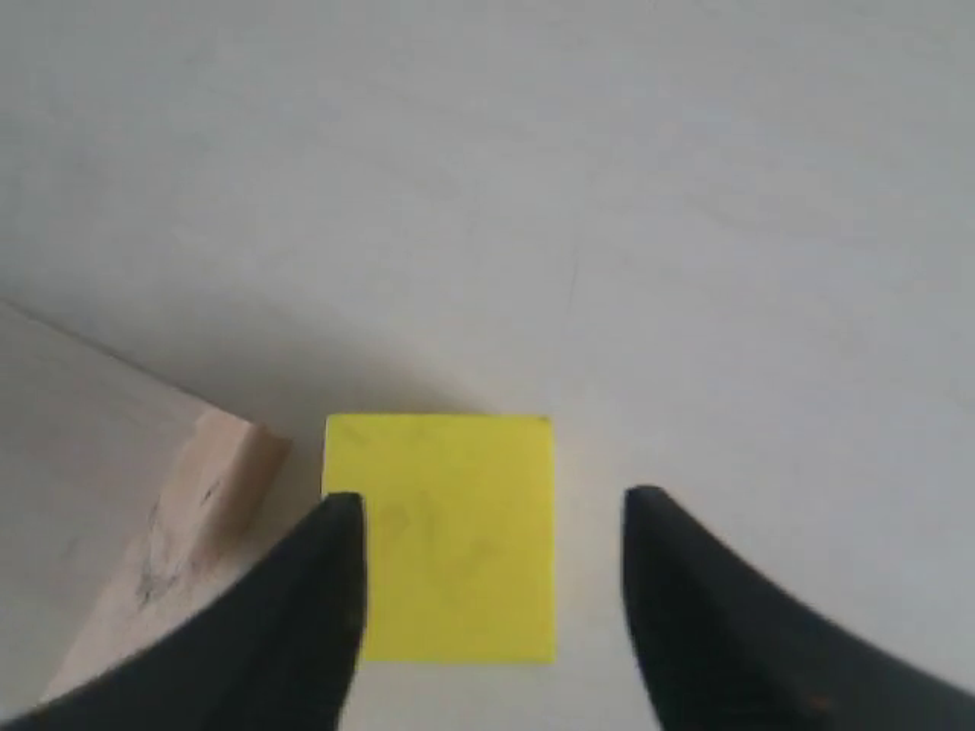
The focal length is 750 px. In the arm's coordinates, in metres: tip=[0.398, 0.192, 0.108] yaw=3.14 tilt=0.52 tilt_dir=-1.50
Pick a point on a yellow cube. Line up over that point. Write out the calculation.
Yellow cube: pixel (459, 494)
Where the gripper would land: (497, 514)
Error right in the picture: about -0.010 m
Error up in the picture: about 0.005 m
Picture right, in the arm's axes = (cos(yaw), sin(yaw)) = (cos(3.14), sin(3.14)) = (-1.000, 0.002)
Picture up, in the arm's axes = (-sin(yaw), cos(yaw)) = (-0.002, -1.000)
Move = error right * picture right + error up * picture up = -0.010 * (-1.000, 0.002) + 0.005 * (-0.002, -1.000) = (0.010, -0.005) m
Goal = tip + move = (0.398, 0.192) + (0.010, -0.005) = (0.408, 0.187) m
Distance to move = sqrt(0.010^2 + (-0.005)^2) = 0.011 m
Lined up before the move (within 0.02 m)? 0.011 < 0.02, so yes
